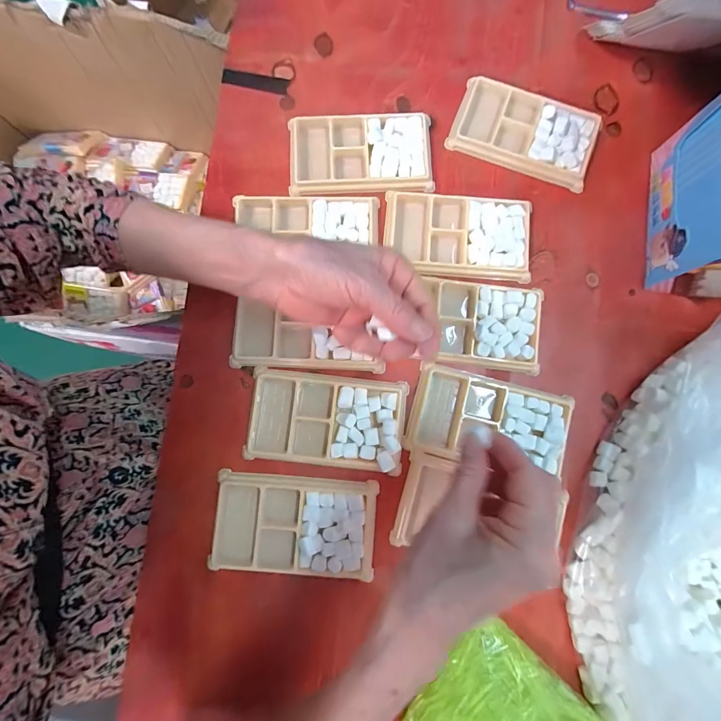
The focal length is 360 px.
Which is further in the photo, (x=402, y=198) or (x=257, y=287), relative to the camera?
(x=402, y=198)

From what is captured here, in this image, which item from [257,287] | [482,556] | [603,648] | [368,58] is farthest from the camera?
[368,58]

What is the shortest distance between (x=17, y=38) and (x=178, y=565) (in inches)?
29.75

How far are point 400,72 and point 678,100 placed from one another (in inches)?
11.32

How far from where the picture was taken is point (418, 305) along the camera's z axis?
0.791 ft

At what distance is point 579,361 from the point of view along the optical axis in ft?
1.082

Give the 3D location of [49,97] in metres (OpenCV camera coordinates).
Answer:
(-0.525, -0.443, 0.603)

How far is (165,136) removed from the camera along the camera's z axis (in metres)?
0.653

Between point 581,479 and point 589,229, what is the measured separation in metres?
0.236

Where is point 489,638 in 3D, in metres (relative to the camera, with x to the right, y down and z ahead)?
(0.101, 0.219, 0.281)

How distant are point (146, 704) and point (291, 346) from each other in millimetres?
313

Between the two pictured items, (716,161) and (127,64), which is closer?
(716,161)

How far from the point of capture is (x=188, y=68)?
51.3 cm

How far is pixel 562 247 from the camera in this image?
0.343 metres

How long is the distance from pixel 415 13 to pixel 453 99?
4.56 inches

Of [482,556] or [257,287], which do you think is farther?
[257,287]

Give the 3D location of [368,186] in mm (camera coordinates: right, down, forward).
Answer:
(8, -166, 341)

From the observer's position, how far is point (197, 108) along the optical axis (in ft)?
1.916

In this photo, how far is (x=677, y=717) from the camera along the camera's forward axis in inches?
10.13

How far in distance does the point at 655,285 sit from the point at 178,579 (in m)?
0.495

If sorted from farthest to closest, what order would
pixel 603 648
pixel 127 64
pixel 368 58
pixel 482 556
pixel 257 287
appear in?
pixel 127 64 → pixel 368 58 → pixel 603 648 → pixel 257 287 → pixel 482 556

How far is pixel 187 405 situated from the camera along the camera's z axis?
0.318m

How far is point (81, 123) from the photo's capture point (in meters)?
0.649
